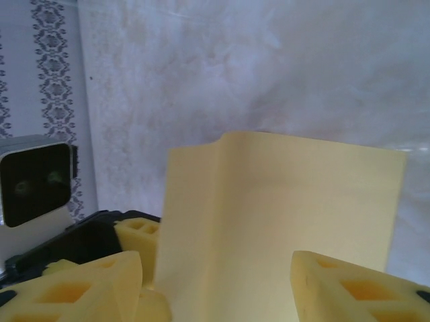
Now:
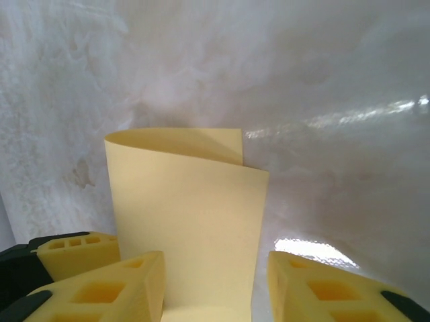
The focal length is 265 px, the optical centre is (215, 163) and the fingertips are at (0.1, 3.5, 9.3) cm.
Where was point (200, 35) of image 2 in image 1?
[370, 57]
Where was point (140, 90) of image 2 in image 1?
[280, 101]
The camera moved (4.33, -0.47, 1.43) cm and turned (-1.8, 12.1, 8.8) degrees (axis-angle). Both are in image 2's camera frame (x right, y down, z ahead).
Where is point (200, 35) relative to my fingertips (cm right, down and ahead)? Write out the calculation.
In image 1: (370, 57)
Lens distortion: small
Corrected for the turn = (370, 57) rotated by (1.8, -12.1, -8.8) degrees = (287, 40)
Disparity in x = 287 − 200 = 87 px
Pixels from centre = 287 − 215 = 72 px
Depth = (focal length × move right − pixels from centre × move ahead) ÷ disparity = (265 × 4.33 − 72 × 1.43) ÷ 87 = (1147.45 − 102.96) ÷ 87 = 1044.49 ÷ 87 = 12.0 cm
Right of the camera = (x − centre x) × depth ÷ focal length = (200 − 215) × 12.0 ÷ 265 = -0.7 cm
Down from the camera = (y − centre y) × depth ÷ focal length = (35 − 163) × 12.0 ÷ 265 = -5.8 cm
Offset = (right, down, depth) − fingertips = (-0.7, -5.8, 12.0) − (0.1, 3.5, 9.3) = (-0.8, -9.3, 2.7) cm
Would closing now pinch that exact spot? no
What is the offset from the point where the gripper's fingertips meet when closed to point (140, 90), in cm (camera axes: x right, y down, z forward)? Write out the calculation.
In image 1: (280, 101)
Lens distortion: small
Corrected for the turn = (280, 101) rotated by (1.8, -12.1, -8.8) degrees = (213, 89)
Disparity in x = 213 − 140 = 73 px
Pixels from centre = 213 − 215 = -2 px
Depth = (focal length × move right − pixels from centre × move ahead) ÷ disparity = (265 × 4.33 − (-2) × 1.43) ÷ 73 = (1147.45 − (-2.86)) ÷ 73 = 1150.31 ÷ 73 = 15.8 cm
Right of the camera = (x − centre x) × depth ÷ focal length = (140 − 215) × 15.8 ÷ 265 = -4.5 cm
Down from the camera = (y − centre y) × depth ÷ focal length = (90 − 163) × 15.8 ÷ 265 = -4.4 cm
Offset = (right, down, depth) − fingertips = (-4.5, -4.4, 15.8) − (0.1, 3.5, 9.3) = (-4.6, -7.9, 6.5) cm
Would closing now pinch that exact spot? no
